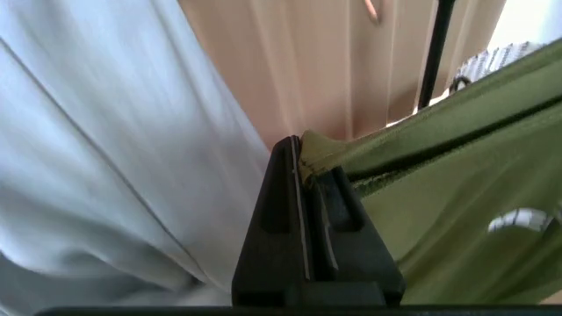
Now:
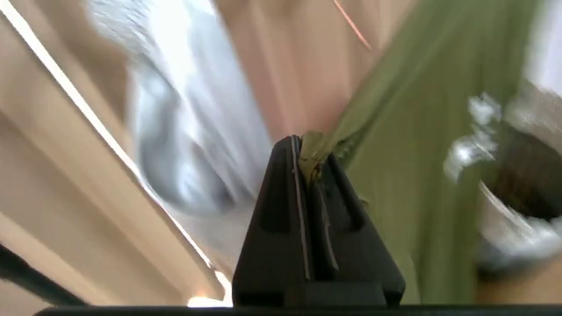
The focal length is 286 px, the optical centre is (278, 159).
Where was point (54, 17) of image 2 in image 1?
out of view
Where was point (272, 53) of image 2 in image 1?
[255, 0]
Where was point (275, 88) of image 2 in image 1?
[259, 45]
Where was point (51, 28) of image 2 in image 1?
out of view
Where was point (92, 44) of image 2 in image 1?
out of view
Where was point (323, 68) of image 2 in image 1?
[318, 20]
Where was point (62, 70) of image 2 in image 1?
out of view
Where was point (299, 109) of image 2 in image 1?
[289, 71]
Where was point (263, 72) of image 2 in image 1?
[245, 25]
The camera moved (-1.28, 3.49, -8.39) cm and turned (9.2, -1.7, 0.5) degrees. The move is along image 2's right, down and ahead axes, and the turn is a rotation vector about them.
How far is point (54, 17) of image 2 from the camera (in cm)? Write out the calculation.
Same point in image 1: out of view, so can't triangulate
Depth by eye ≈ 38.2 cm
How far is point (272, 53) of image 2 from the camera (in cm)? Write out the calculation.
Same point in image 1: (255, 0)
Lens distortion: small
With the camera's turn undone = (255, 0) rotated by (-9.2, 1.7, -0.5) degrees = (264, 56)
Shift in x = 264 - 272 = -8 px, too small to triangulate
Depth by eye ≈ 58.8 cm
